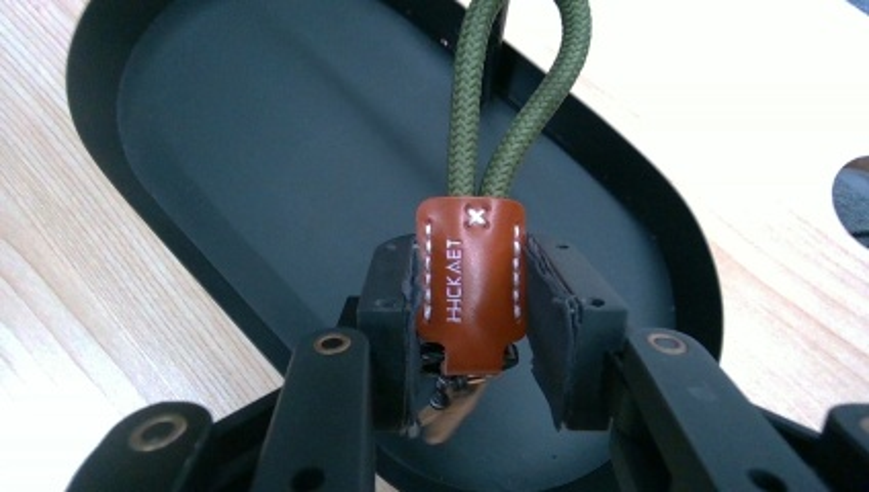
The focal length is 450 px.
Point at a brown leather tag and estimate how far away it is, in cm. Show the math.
Position in the image: (468, 226)
Edge pixels: (471, 197), (471, 374)
Apparent size = 374 - 197 = 177 px
Real size ≈ 3.5 cm
Depth = focal length * real size / apparent size = 450 * 3.5 / 177 = 8.9 cm
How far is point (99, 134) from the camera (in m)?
0.195
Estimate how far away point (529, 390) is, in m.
0.179
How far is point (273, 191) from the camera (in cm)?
20.1
